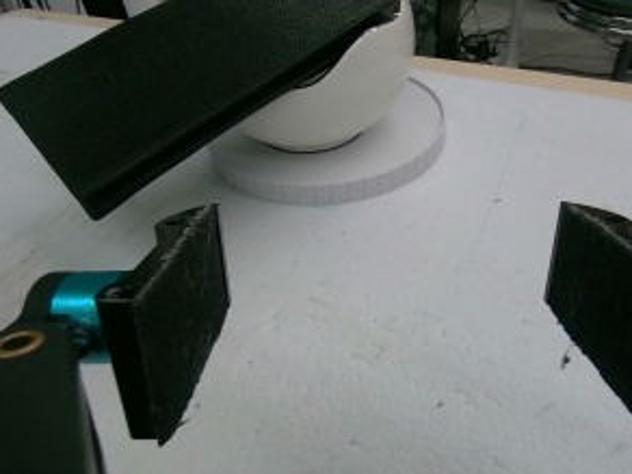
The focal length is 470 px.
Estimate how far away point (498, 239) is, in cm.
25.5
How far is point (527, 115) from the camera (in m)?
0.347
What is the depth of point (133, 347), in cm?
7.6
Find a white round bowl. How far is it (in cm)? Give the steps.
Pixel: (353, 91)
Edge pixels: (277, 149), (414, 39)
Apparent size = sqrt((414 - 277)^2 + (149 - 39)^2) = 176 px
True size ≈ 10.3 cm
Distance = focal length * true size / apparent size = 470 * 10.3 / 176 = 27.5 cm
